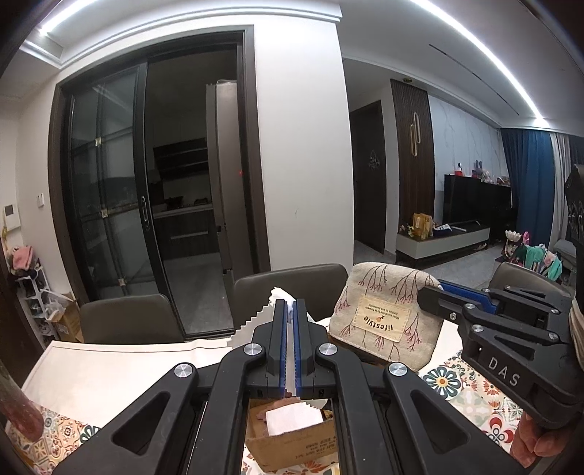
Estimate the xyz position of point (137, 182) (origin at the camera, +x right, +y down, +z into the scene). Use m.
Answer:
(-0.938, -0.406, 1.117)

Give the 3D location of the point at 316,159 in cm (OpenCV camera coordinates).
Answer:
(16.5, -53.6, 127.8)

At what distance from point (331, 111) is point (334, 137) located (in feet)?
0.570

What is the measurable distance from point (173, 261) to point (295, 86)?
2925mm

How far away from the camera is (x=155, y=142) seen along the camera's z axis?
264.6 centimetres

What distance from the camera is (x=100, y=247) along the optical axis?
1.174 m

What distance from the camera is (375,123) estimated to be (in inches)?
97.87

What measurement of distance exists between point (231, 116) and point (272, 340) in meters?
1.511

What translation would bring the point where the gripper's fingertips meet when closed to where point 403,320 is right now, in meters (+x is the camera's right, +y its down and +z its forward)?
(0.086, 0.019, 0.016)

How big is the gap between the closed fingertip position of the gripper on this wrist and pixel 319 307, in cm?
55.7

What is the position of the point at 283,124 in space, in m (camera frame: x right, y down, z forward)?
(-0.037, -0.725, 1.167)

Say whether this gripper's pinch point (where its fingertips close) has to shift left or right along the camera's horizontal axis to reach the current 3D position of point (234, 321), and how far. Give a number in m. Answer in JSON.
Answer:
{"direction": "left", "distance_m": 0.159}

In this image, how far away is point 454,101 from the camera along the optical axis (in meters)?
2.066

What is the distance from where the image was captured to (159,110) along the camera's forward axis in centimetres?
245.0

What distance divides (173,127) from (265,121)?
2.430 metres

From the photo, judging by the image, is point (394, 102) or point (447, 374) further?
point (394, 102)

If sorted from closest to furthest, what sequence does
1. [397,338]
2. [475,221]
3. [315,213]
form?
[397,338] → [315,213] → [475,221]

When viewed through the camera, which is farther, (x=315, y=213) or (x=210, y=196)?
(x=210, y=196)

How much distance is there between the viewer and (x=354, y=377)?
62 mm

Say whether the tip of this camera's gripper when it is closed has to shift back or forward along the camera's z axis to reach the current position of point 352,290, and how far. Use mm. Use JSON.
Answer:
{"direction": "forward", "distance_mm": 55}

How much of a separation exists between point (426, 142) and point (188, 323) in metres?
3.310

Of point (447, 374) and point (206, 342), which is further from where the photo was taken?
point (206, 342)

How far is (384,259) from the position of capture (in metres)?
2.751

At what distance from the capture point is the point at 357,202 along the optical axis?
342.8cm

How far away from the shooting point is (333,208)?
1398mm

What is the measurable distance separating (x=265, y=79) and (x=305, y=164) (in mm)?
600

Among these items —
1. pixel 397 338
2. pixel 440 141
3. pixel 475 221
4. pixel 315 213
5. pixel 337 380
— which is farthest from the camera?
pixel 475 221
